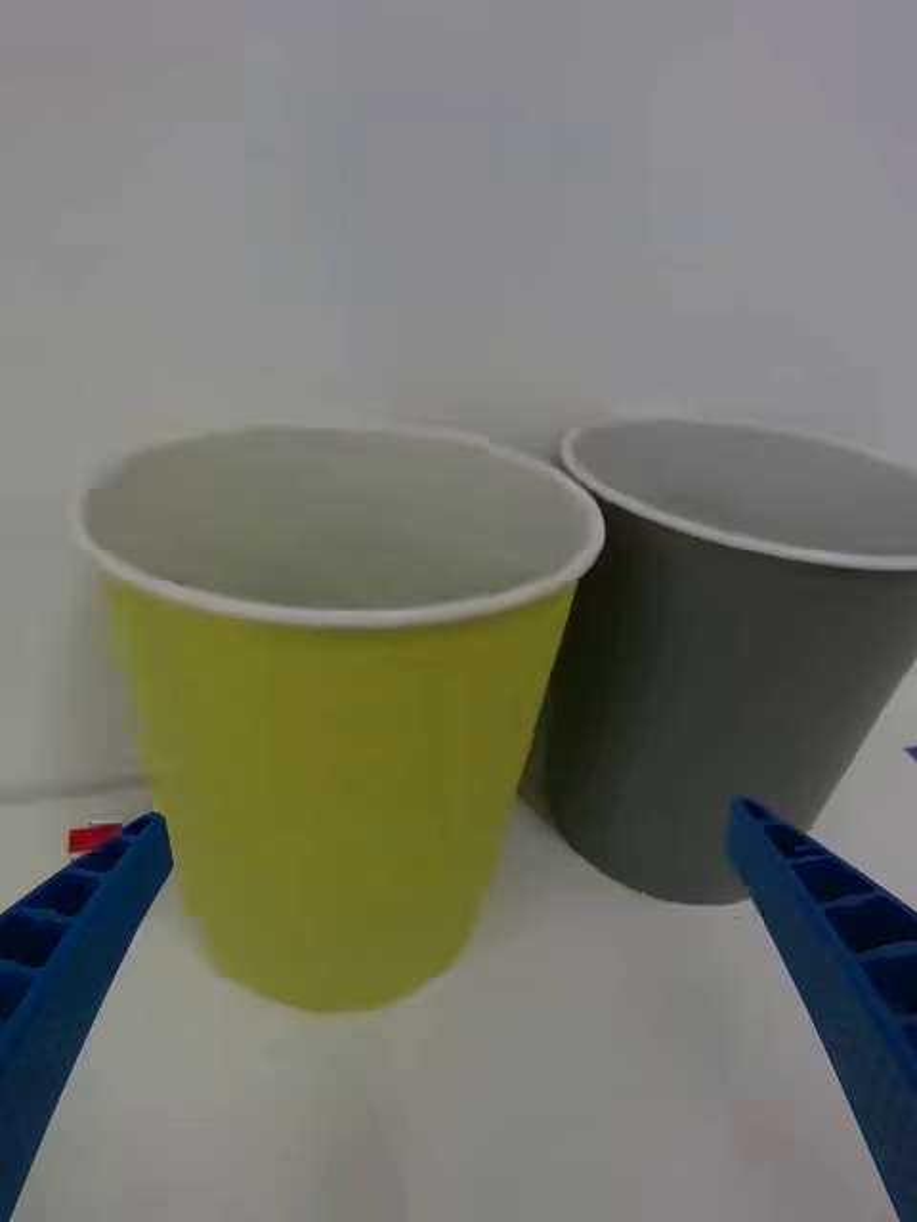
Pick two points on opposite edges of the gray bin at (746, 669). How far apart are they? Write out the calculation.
Real size ~ 28.1 cm
Opposite edges: (719, 903), (742, 427)
Size in pixels = sqrt((742 - 719)**2 + (903 - 427)**2) = 477 px
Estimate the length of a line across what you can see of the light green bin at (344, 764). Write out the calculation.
Real size ~ 26.0 cm
Opposite edges: (204, 933), (372, 431)
Size in pixels = sqrt((372 - 204)**2 + (933 - 431)**2) = 529 px
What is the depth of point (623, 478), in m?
0.44
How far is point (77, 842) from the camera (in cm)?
42.7
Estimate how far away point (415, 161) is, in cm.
35.5
